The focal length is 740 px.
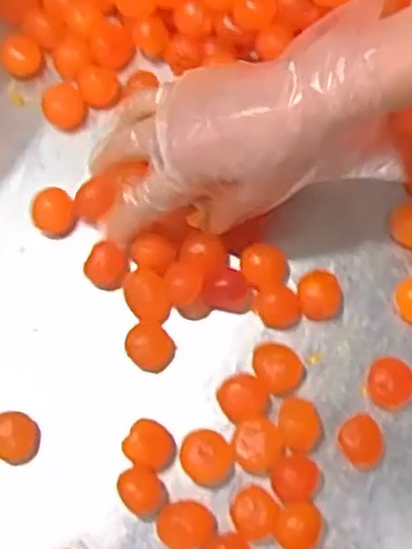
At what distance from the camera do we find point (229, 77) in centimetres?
43.3

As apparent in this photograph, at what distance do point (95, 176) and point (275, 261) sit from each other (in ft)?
0.432

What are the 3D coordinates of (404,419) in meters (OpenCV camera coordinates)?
(0.125, 0.091, 0.464)

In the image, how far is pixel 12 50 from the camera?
544 mm

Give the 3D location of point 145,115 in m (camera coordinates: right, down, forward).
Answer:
(-0.038, -0.100, 0.468)

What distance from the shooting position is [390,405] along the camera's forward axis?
18.14 inches

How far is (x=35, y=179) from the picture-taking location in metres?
0.539

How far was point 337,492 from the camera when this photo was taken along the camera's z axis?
450 mm

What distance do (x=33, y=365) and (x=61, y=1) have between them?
0.272 meters

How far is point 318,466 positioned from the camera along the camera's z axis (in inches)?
18.04

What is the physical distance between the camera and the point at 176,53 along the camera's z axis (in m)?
0.537

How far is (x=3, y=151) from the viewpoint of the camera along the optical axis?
551 millimetres

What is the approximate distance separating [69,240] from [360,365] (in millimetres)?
215

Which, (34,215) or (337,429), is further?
(34,215)

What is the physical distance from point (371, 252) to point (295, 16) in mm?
173

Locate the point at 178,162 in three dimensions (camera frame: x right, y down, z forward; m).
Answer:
(-0.016, -0.065, 0.430)

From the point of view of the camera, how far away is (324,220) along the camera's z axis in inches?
21.13

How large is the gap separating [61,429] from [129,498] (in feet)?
0.219

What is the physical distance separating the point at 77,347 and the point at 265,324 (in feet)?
0.402
